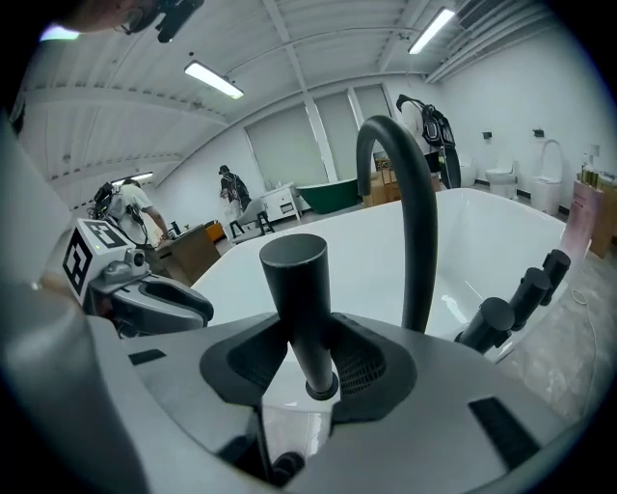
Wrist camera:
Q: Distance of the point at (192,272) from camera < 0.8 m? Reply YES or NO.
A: NO
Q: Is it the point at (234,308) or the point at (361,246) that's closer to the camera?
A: The point at (234,308)
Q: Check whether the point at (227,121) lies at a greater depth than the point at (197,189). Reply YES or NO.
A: NO
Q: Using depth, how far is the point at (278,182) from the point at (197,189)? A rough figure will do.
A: 2.8 m
